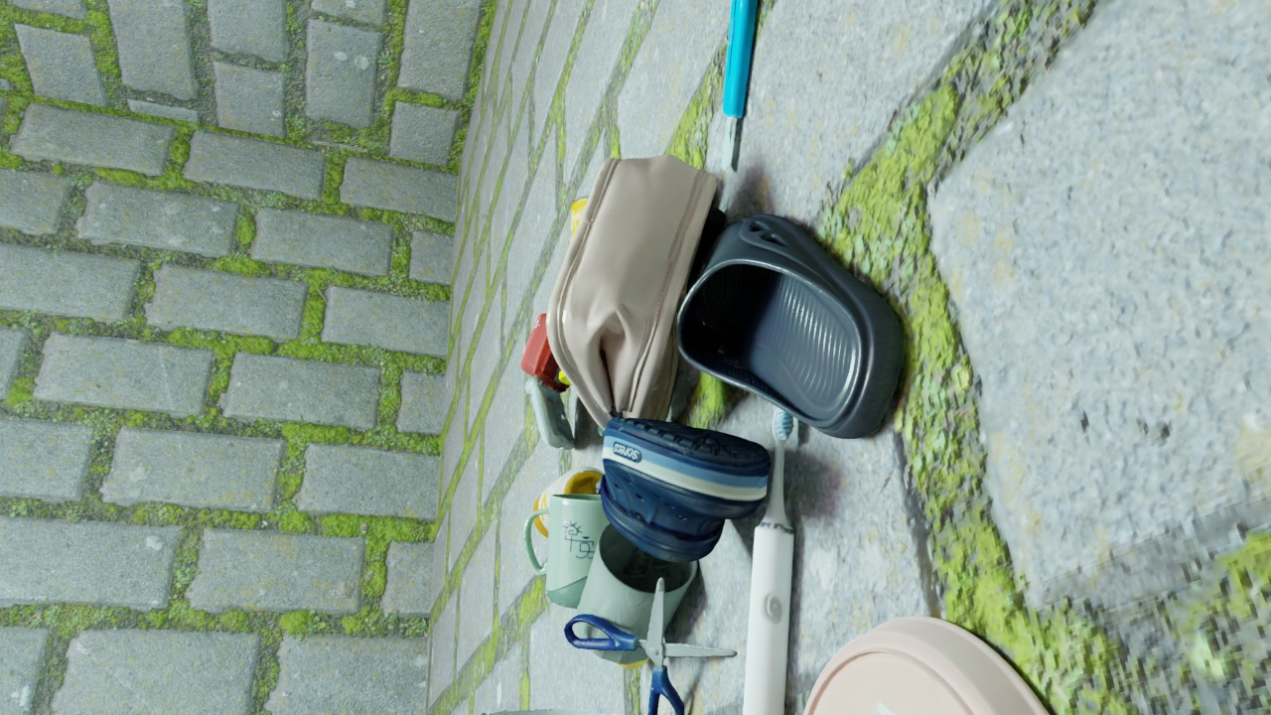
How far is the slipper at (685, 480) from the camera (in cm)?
66.2
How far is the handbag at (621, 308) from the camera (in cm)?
74.8
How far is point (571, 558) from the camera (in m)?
0.874
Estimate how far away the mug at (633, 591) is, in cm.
78.6
